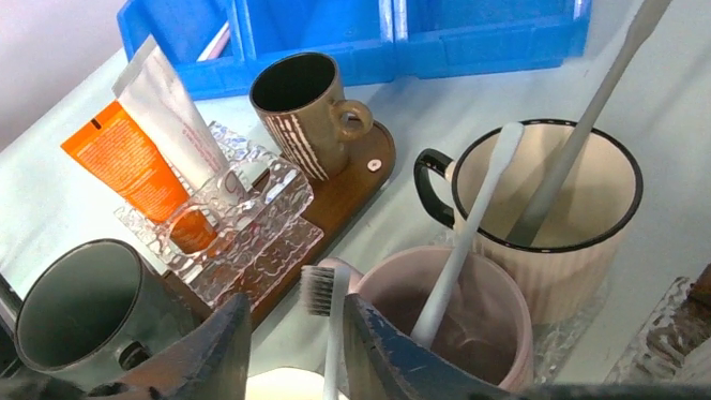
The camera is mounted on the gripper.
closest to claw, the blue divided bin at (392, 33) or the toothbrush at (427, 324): the toothbrush
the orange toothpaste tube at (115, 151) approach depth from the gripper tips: 13.5cm
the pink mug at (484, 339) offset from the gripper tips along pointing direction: 5.1cm
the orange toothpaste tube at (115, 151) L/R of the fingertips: left
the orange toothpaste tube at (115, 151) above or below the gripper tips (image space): above
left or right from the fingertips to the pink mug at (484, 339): right
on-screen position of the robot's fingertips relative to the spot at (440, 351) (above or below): above
